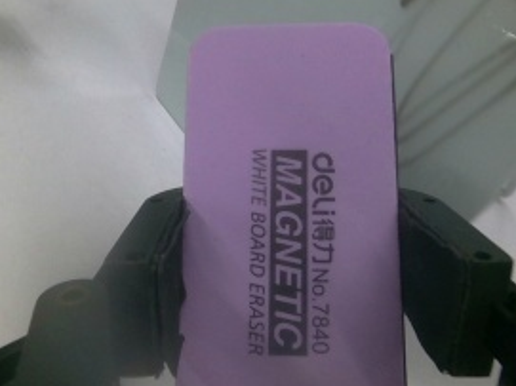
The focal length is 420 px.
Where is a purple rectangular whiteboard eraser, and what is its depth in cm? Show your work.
Pixel: (292, 310)
Opposite edges: (187, 223), (396, 223)
Apparent size = 396 - 187 = 209 px
Actual size ≈ 4.3 cm
Depth = focal length * actual size / apparent size = 420 * 4.3 / 209 = 8.6 cm
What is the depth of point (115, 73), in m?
0.31
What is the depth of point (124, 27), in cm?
35.5
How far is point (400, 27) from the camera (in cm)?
14.9
